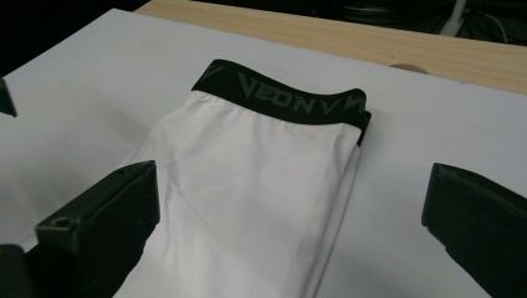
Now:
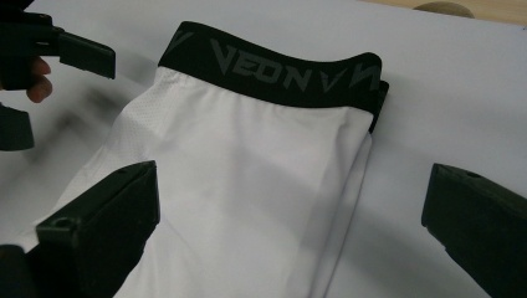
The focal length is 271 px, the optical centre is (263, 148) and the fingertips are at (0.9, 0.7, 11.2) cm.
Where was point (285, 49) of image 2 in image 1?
[293, 85]
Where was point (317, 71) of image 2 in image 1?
[319, 100]
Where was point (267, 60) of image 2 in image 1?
[281, 90]
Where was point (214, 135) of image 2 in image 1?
[236, 143]
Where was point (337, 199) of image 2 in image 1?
[334, 192]
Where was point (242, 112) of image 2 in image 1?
[261, 126]
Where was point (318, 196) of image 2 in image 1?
[319, 189]
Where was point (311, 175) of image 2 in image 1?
[314, 173]
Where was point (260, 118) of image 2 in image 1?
[274, 131]
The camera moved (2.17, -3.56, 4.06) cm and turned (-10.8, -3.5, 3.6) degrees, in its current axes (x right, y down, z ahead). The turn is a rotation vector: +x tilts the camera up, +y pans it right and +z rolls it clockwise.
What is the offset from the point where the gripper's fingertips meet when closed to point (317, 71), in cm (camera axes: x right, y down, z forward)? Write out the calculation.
In image 1: (319, 100)
Lens distortion: small
With the camera's turn undone = (319, 100) rotated by (10.8, 3.5, -3.6) degrees = (335, 39)
Parallax in y = 39 − 71 = -32 px
Pixels from centre = 39 − 148 = -109 px
Depth = (focal length × move down − pixels from centre × move ahead) / parallax = (271 × (-3.56) − (-109) × 4.06) / (-32) = (-964.76 − (-442.54)) / (-32) = -522.22 / (-32) = 16.3 cm
Right of the camera = (x − centre x) × depth / focal length = (317 − 263) × 16.3 / 271 = 3.2 cm
Down from the camera = (y − centre y) × depth / focal length = (71 − 148) × 16.3 / 271 = -4.6 cm
From the fingertips = (right, down, depth) − fingertips = (3.2, -4.6, 16.3) − (0.9, 0.7, 11.2) = (2.3, -5.3, 5.1) cm
Between the fingers? no
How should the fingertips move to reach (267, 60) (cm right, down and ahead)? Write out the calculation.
In image 1: (281, 90)
Lens distortion: small
With the camera's turn undone = (281, 90) rotated by (10.8, 3.5, -3.6) degrees = (294, 31)
Parallax in y = 31 − 60 = -29 px
Pixels from centre = 31 − 148 = -117 px
Depth = (focal length × move down − pixels from centre × move ahead) / parallax = (271 × (-3.56) − (-117) × 4.06) / (-29) = (-964.76 − (-475.02)) / (-29) = -489.74 / (-29) = 16.9 cm
Right of the camera = (x − centre x) × depth / focal length = (267 − 263) × 16.9 / 271 = 0.2 cm
Down from the camera = (y − centre y) × depth / focal length = (60 − 148) × 16.9 / 271 = -5.5 cm
From the fingertips = (right, down, depth) − fingertips = (0.2, -5.5, 16.9) − (0.9, 0.7, 11.2) = (-0.7, -6.2, 5.7) cm
Between the fingers? no
